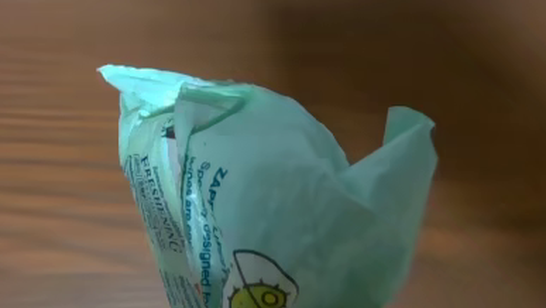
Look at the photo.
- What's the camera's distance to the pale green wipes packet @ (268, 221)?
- 67 millimeters
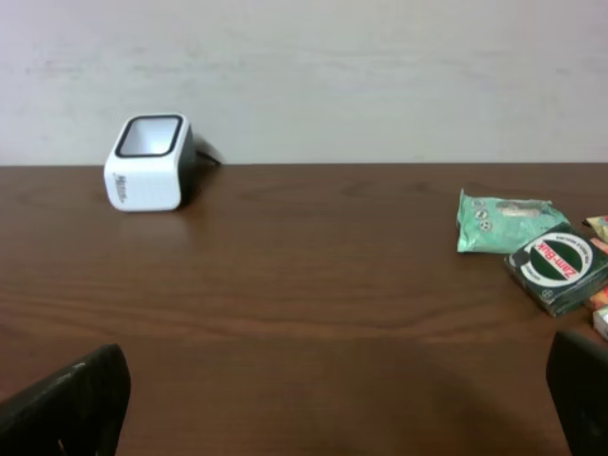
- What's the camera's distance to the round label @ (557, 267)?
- 334 millimeters
